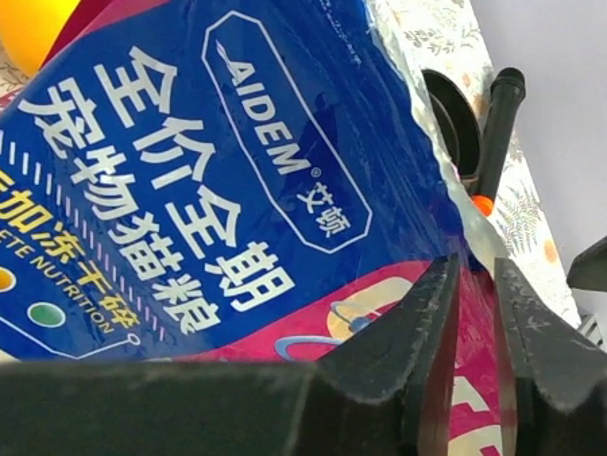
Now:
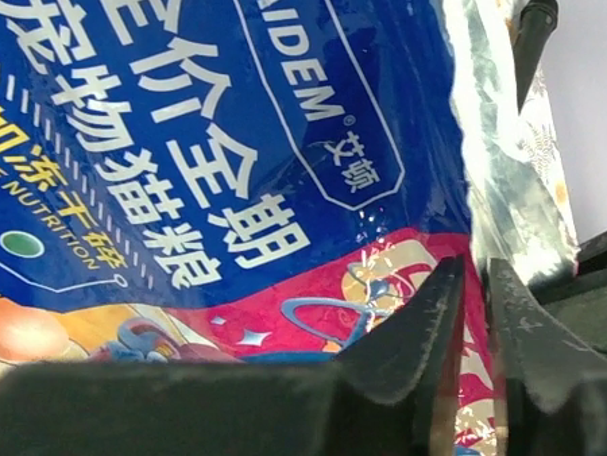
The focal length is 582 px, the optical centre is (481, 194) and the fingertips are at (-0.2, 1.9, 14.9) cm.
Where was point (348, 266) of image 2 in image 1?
[331, 305]
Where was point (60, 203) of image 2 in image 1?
[79, 272]
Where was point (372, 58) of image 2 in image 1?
[330, 118]
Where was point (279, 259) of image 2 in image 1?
[269, 301]
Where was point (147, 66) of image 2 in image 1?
[147, 143]
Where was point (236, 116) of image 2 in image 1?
[221, 177]
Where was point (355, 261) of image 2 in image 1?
[337, 300]
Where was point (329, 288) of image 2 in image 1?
[316, 326]
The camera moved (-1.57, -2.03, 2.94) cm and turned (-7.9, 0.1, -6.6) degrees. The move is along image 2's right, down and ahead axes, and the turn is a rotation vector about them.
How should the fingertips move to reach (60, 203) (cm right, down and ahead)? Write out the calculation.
Same point in image 1: (79, 272)
Lens distortion: small
With the camera's turn undone = (79, 272) rotated by (7.9, -0.1, 6.6) degrees = (77, 145)
Disparity in y = 145 − 203 = -58 px
Pixels from centre = 145 − 194 = -49 px
Depth = (focal length × move down − pixels from centre × move ahead) / disparity = (582 × (-2.03) − (-49) × 2.94) / (-58) = (-1181.46 − (-144.06)) / (-58) = -1037.4 / (-58) = 17.9 cm
Right of the camera ≈ -13.2 cm
Down from the camera ≈ 0.3 cm
From the fingertips = (right, down, depth) − fingertips = (-13.2, 0.3, 17.9) − (-0.2, 1.9, 14.9) = (-13.0, -1.6, 3.0) cm
Between the fingers? no
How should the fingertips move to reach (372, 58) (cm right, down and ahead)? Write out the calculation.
Same point in image 1: (330, 118)
Lens distortion: small
With the camera's turn undone = (330, 118) rotated by (7.9, -0.1, 6.6) degrees = (339, 17)
Disparity in y = 17 − 58 = -41 px
Pixels from centre = 17 − 194 = -177 px
Depth = (focal length × move down − pixels from centre × move ahead) / disparity = (582 × (-2.03) − (-177) × 2.94) / (-41) = (-1181.46 − (-520.38)) / (-41) = -661.08 / (-41) = 16.1 cm
Right of the camera = (x − centre x) × depth / focal length = (372 − 481) × 16.1 / 582 = -3.0 cm
Down from the camera = (y − centre y) × depth / focal length = (58 − 194) × 16.1 / 582 = -3.8 cm
From the fingertips = (right, down, depth) − fingertips = (-3.0, -3.8, 16.1) − (-0.2, 1.9, 14.9) = (-2.8, -5.7, 1.2) cm
Between the fingers? no
